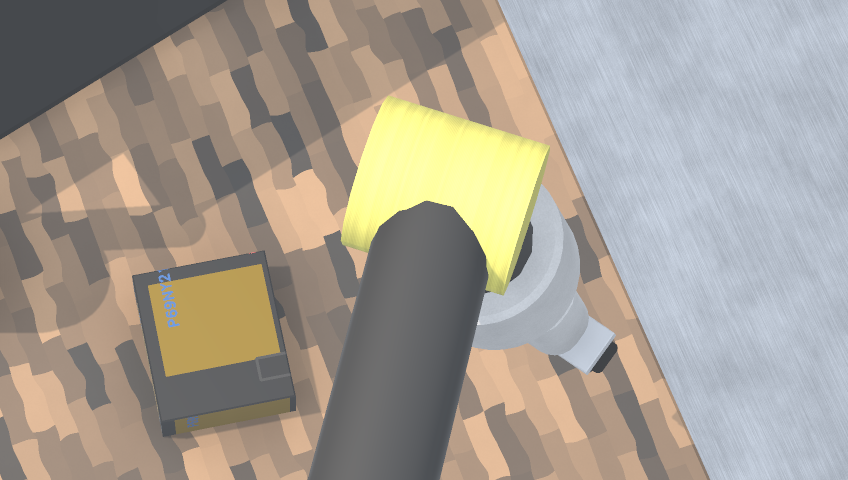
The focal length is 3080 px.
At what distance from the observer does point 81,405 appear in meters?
1.643

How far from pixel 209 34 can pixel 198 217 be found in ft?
0.360

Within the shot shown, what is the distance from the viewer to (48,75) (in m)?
1.702

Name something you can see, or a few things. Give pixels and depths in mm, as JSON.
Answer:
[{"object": "box", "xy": [214, 343], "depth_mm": 1630}]

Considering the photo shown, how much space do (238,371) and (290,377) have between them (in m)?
0.028

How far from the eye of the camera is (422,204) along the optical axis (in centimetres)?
121.9

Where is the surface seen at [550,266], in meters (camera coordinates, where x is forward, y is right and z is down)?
(1.307, 0.054, 0.011)

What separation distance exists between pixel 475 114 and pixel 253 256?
157mm

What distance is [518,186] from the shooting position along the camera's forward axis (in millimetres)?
1219

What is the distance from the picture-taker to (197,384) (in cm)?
162.1

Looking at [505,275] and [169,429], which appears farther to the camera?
[169,429]

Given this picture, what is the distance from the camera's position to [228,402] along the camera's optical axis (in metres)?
1.619

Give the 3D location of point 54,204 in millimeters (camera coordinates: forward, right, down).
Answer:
(1682, -202, -19)

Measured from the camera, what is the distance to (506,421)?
5.410 ft

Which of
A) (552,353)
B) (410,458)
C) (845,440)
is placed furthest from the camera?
(845,440)

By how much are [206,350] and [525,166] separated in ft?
1.449

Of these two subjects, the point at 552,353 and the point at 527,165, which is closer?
the point at 527,165

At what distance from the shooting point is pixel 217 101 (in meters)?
1.708
